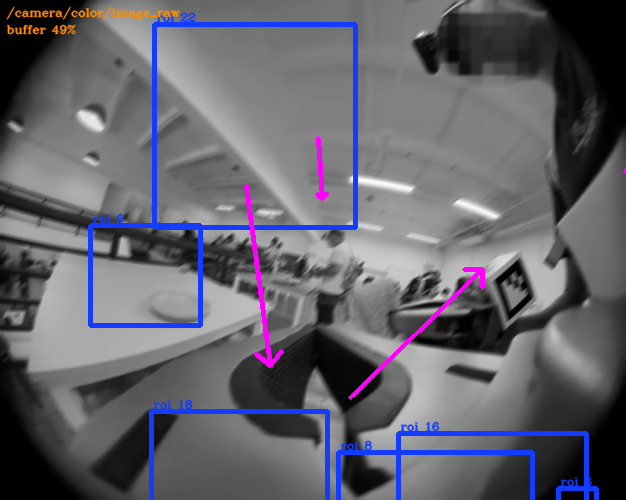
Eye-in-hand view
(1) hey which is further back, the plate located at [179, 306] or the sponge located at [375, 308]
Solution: plate
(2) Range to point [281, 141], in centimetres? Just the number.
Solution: 224
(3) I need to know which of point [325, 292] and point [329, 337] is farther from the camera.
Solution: point [325, 292]
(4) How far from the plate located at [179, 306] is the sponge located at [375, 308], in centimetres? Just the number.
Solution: 71
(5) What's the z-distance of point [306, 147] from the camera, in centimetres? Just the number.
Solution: 293
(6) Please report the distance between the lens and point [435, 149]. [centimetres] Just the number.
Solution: 201
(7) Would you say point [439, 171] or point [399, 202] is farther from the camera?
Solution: point [399, 202]
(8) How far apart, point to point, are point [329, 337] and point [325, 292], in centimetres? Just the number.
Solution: 187
